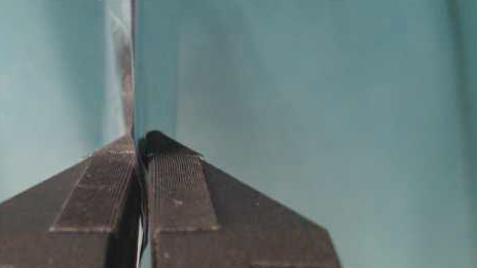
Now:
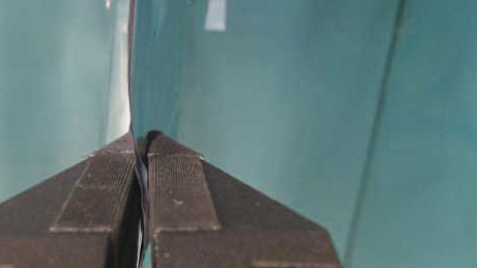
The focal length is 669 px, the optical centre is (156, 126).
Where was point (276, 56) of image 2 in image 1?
out of view
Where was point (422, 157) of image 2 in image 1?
out of view
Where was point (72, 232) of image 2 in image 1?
on the gripper
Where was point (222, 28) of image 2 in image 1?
out of view
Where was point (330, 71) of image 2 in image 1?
out of view
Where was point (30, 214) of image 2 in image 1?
on the gripper
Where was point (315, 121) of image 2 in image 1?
out of view
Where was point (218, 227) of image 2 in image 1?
on the gripper
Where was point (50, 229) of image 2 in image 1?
on the gripper
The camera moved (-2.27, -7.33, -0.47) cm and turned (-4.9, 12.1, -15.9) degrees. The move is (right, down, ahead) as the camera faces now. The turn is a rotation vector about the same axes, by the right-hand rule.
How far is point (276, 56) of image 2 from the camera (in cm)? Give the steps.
Same point in image 1: out of view, so can't triangulate
Estimated depth: about 32.0 cm
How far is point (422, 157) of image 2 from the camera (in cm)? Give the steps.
Same point in image 1: out of view, so can't triangulate
Estimated depth: about 35.4 cm
